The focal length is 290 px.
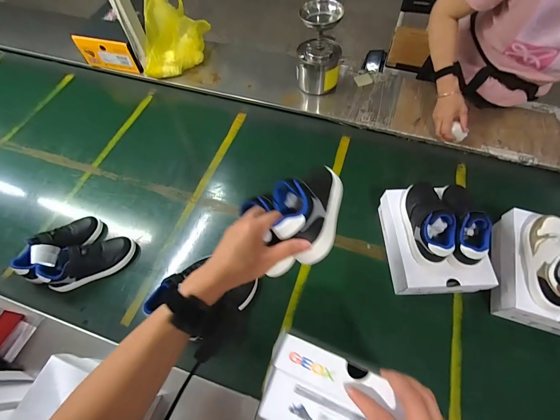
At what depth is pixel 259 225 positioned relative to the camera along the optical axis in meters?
0.378

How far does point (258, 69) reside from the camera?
1057 mm

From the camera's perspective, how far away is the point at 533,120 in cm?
85.5

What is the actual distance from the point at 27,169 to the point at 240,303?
730 millimetres

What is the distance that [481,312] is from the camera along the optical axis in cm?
65.2

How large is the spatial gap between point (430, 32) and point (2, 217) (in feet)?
3.930

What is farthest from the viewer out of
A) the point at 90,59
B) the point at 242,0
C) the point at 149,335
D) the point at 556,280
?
the point at 242,0

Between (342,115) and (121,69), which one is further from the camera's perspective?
(121,69)

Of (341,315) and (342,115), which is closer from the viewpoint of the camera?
(341,315)

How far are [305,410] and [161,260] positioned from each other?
0.534 metres

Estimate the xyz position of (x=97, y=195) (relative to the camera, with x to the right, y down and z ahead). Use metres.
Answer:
(-0.512, -0.041, 0.834)

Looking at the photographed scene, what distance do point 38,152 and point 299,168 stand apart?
79.7cm

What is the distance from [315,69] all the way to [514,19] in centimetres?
48.4

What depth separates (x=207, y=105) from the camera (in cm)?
120.6

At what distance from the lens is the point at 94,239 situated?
762 mm

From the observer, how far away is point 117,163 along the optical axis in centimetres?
88.9

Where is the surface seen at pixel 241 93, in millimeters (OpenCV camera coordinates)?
(-126, -395, 981)

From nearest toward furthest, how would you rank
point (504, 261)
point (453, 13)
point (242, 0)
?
point (504, 261) → point (453, 13) → point (242, 0)

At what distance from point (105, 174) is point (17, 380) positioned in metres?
0.509

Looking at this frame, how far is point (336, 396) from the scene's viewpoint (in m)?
0.336

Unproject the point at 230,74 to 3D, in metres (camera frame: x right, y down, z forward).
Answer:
(-0.165, -0.462, 0.989)

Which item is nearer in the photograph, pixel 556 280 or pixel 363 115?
pixel 556 280

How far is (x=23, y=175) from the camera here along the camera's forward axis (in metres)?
0.833
